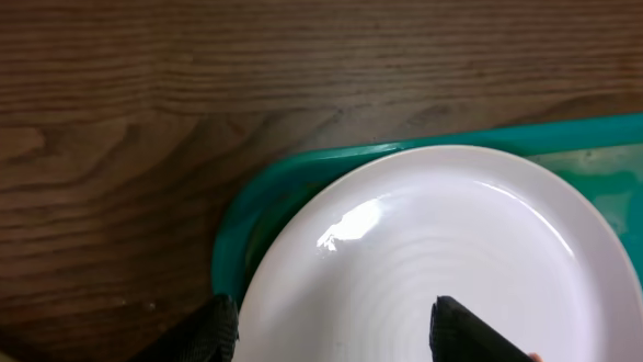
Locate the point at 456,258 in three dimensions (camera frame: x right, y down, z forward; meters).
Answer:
(0.066, 0.038, 0.170)

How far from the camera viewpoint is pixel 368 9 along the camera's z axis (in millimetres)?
176

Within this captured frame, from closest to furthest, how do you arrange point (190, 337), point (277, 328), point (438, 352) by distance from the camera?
point (190, 337) → point (438, 352) → point (277, 328)

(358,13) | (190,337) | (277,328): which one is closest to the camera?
(190,337)

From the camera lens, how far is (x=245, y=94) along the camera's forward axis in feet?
0.555

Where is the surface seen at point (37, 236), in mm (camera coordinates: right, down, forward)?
(-124, 24, 158)

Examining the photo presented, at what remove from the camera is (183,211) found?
16.5 centimetres

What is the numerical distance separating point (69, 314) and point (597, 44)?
0.295 metres

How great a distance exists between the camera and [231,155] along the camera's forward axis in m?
0.168

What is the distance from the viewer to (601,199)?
0.180 m

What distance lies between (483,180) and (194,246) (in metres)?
0.136

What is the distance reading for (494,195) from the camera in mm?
165

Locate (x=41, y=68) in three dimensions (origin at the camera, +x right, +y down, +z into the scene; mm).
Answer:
(-124, -50, 161)

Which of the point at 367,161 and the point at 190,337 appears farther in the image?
the point at 367,161

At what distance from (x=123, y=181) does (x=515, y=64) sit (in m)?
0.201

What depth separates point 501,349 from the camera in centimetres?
6.3

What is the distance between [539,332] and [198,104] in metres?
0.201

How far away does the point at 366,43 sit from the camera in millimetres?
175

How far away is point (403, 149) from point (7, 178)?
176 millimetres

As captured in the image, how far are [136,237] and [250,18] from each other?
0.375ft

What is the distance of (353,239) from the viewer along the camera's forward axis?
0.164 m

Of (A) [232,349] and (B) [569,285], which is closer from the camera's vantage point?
(A) [232,349]

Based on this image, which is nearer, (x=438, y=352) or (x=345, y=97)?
(x=438, y=352)
